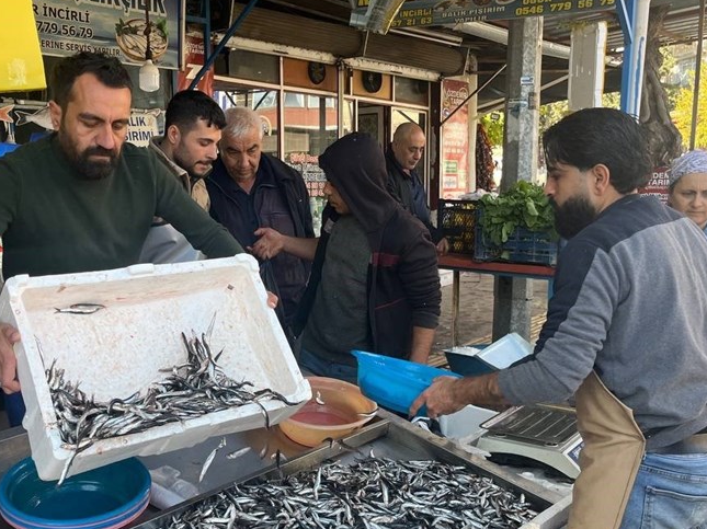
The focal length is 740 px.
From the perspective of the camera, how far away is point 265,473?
2.45m

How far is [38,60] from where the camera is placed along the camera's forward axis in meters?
2.33

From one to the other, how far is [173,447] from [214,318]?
600mm

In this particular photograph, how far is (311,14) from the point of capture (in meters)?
10.1

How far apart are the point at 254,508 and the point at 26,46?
1616 millimetres

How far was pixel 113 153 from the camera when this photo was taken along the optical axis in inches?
104

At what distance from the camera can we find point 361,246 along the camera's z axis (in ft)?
12.6

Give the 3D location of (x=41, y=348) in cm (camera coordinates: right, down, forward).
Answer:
(-92, 25, 210)

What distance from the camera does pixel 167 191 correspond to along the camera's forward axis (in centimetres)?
290

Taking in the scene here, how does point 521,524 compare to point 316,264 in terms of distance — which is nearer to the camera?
point 521,524

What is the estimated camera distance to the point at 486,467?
2.71m

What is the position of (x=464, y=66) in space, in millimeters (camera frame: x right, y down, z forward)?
(1928, -3489, 13568)

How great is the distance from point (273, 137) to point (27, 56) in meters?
8.28

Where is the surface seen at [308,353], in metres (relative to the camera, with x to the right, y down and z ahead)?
(-0.25, 0.49, 4.06)

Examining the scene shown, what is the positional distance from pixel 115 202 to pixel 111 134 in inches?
11.1

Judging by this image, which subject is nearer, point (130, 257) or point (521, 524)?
point (521, 524)

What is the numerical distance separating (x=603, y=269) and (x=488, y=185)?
1328 cm

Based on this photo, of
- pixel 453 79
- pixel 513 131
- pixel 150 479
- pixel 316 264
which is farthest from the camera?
pixel 453 79

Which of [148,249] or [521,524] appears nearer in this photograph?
[521,524]

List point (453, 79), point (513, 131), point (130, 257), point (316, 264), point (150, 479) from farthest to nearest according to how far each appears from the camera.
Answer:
point (453, 79), point (513, 131), point (316, 264), point (130, 257), point (150, 479)

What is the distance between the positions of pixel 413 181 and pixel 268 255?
325cm

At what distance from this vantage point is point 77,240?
262 centimetres

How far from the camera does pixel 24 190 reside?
2520 mm
